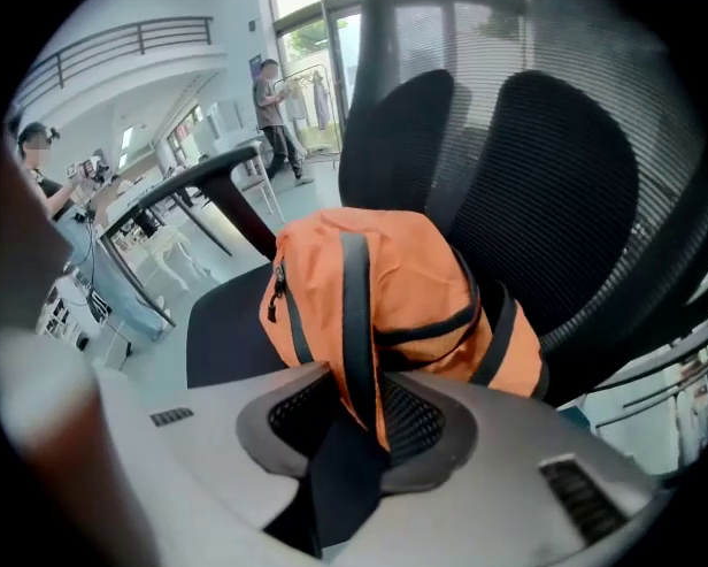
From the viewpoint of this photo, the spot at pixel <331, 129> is 89.5 inches away.
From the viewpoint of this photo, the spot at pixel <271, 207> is 66.2 inches away.
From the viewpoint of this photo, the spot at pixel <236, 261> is 48.8 inches away.
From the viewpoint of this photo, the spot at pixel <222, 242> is 57.9 inches away.
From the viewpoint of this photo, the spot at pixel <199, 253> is 56.7 inches away.
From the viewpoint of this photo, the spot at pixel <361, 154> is 9.4 inches away.
